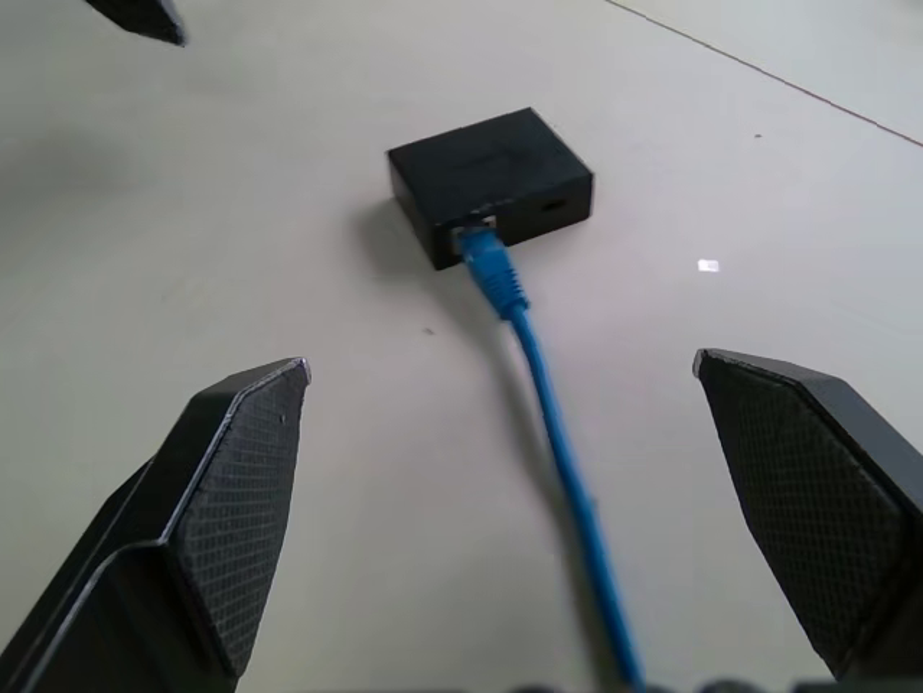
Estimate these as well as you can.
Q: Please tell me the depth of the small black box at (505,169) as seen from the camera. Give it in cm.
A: 18.5 cm
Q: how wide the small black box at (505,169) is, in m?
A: 0.059 m
